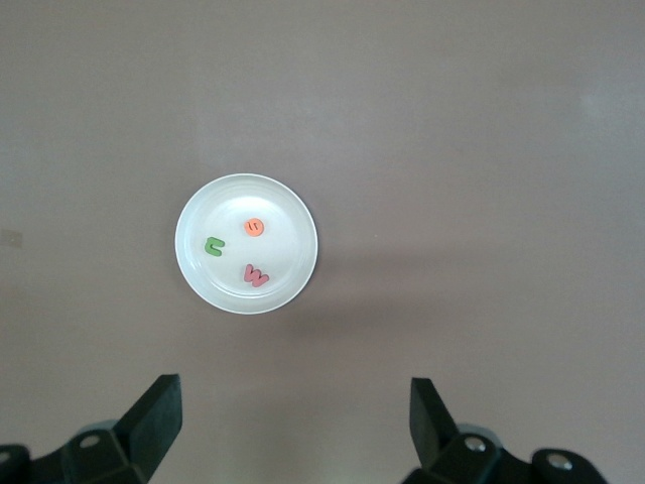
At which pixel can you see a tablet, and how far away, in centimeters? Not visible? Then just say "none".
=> none
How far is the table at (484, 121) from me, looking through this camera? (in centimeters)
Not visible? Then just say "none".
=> 54.4
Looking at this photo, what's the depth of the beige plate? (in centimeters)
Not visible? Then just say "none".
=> 55.2
